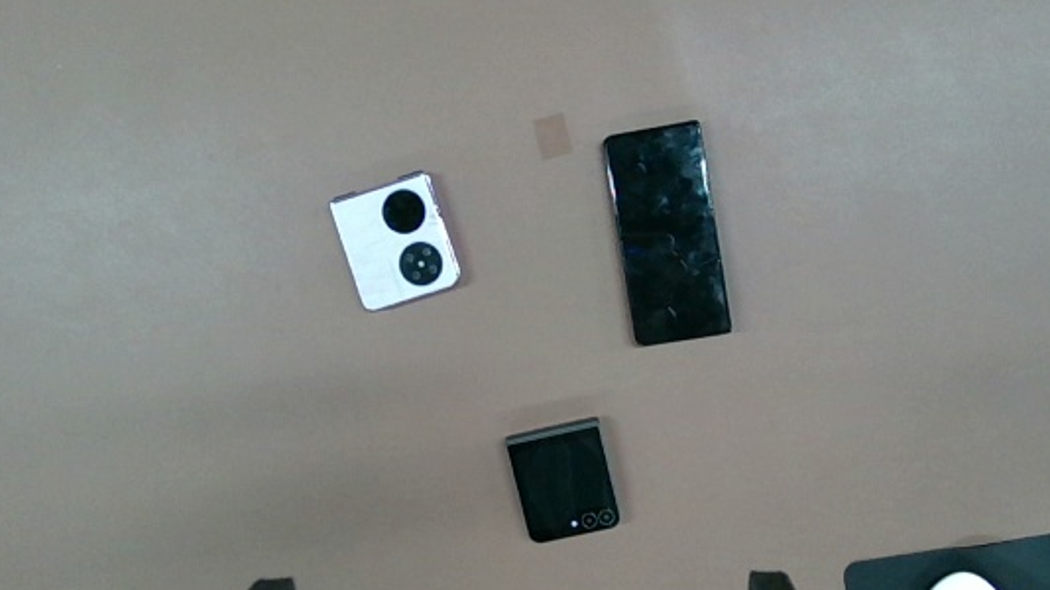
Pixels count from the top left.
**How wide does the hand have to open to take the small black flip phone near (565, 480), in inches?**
2.8

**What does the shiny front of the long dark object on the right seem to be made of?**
Glass

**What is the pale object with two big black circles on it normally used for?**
Making calls and taking photos

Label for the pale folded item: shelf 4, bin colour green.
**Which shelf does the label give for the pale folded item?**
The label says it goes on shelf 4.

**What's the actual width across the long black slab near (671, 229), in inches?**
2.8

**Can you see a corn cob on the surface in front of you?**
No, there isn't one.

